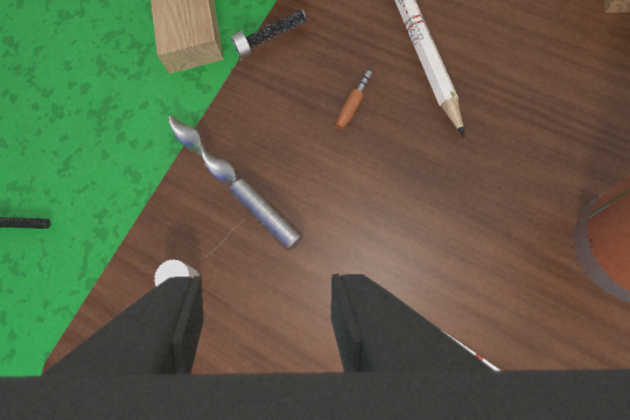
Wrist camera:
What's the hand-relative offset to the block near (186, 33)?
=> 4.6 cm to the left, then 6.9 cm up, then 19.3 cm forward
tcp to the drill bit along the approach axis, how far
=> 14.2 cm
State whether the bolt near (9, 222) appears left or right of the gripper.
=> left
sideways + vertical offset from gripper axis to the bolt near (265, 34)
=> 0.1 cm to the left, then 6.8 cm up
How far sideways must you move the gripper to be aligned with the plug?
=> 4.6 cm to the right
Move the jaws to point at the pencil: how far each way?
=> 8.6 cm to the right, then 5.4 cm up
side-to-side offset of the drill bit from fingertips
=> 1.4 cm to the left
